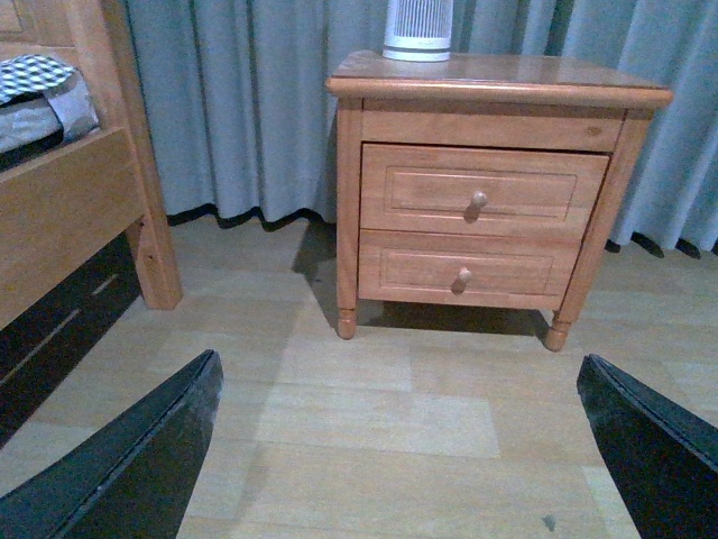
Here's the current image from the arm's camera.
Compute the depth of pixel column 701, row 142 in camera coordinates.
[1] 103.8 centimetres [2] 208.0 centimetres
[1] 103.8 centimetres
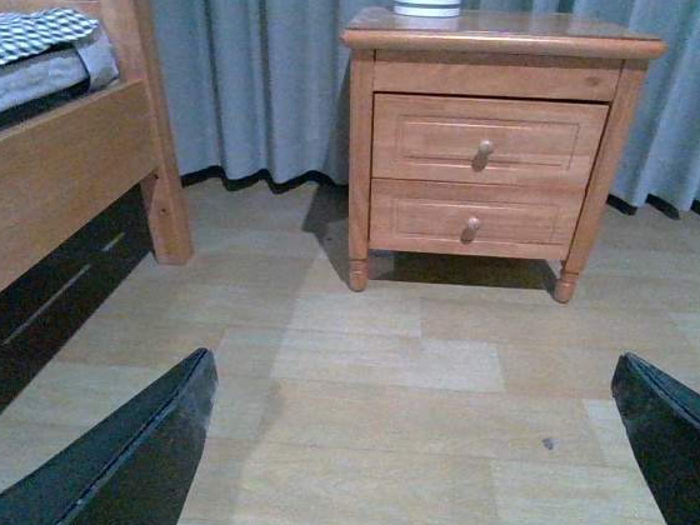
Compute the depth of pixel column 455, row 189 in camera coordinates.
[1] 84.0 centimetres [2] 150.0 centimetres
[1] 84.0 centimetres
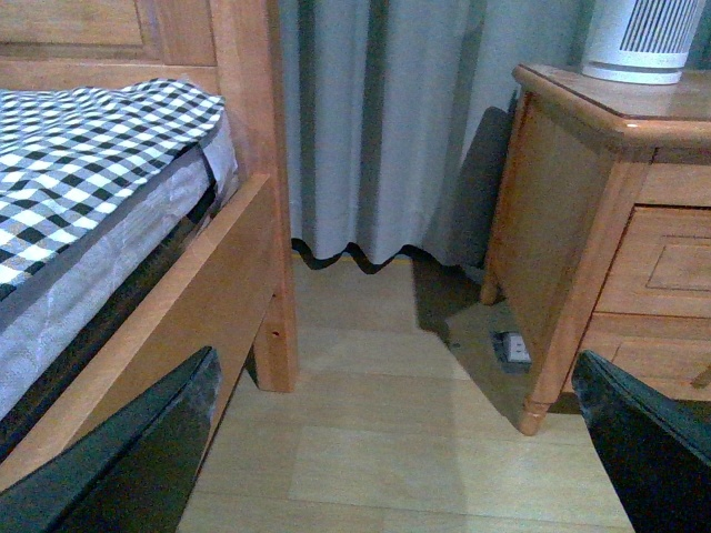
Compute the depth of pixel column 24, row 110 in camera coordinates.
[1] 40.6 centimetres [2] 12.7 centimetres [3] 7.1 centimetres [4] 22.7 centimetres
[1] 40.6 centimetres
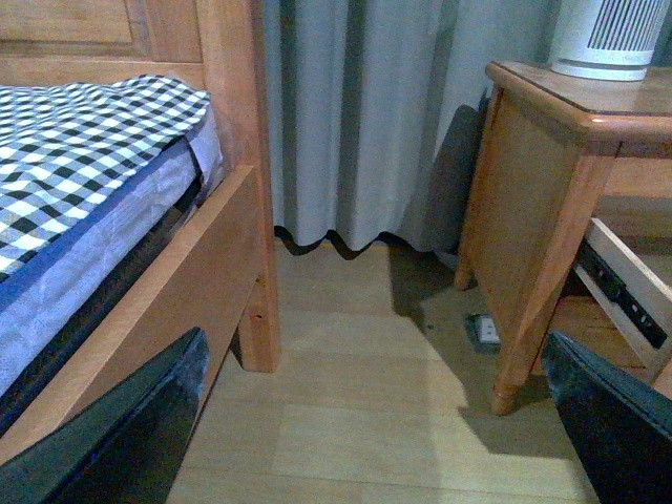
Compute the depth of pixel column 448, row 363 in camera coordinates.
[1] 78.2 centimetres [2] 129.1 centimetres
[1] 78.2 centimetres
